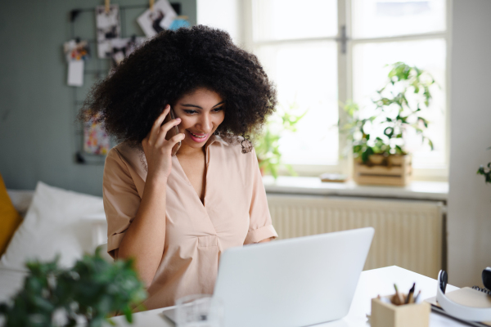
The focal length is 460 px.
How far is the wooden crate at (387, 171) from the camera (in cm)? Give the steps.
Opposite edges: (353, 170), (412, 170)
Actual span across the line of sight ≈ 31.1 cm
Span in the image = 412 - 353 = 59 px
Depth = focal length · actual span / span in the image = 460 · 31.1 / 59 = 242.5 cm
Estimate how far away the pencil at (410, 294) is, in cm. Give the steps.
Opposite edges: (415, 282), (406, 303)
Actual span across the line of sight ≈ 4.2 cm
Span in the image = √((415 - 406)² + (303 - 282)²) = 23 px
Depth = focal length · actual span / span in the image = 460 · 4.2 / 23 = 84.0 cm
